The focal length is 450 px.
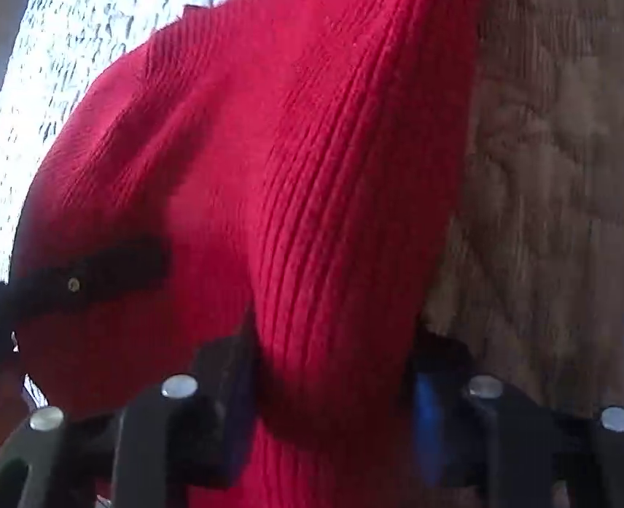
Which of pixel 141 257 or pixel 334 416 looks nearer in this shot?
pixel 334 416

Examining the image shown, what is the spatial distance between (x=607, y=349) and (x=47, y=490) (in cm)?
13.6

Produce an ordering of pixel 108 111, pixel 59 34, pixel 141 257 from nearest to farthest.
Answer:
pixel 141 257 → pixel 108 111 → pixel 59 34

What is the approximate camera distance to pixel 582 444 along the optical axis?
0.069 metres

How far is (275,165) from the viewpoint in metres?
0.105

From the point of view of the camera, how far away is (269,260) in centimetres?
10.2

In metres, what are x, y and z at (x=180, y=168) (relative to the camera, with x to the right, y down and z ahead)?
(-0.053, -0.033, 0.173)

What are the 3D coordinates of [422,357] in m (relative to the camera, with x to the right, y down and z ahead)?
(0.024, 0.023, 0.096)

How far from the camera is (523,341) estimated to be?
12.3 cm

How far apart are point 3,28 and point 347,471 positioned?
1.398m

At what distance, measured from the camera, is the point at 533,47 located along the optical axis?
0.402ft

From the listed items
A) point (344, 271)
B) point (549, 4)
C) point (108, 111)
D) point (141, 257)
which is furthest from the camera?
point (108, 111)

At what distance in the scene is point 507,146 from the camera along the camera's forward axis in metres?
0.129

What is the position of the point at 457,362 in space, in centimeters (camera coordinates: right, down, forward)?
(3.1, 2.4, 9.3)

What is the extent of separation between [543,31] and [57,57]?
492mm

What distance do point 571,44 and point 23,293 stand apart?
0.206 metres

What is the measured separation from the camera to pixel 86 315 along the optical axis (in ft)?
0.558

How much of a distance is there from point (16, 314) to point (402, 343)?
0.132 meters

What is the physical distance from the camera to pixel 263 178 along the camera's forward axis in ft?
0.351

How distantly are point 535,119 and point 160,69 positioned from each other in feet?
0.535

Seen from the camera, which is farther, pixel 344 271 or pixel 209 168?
pixel 209 168

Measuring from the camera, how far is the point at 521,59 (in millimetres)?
126
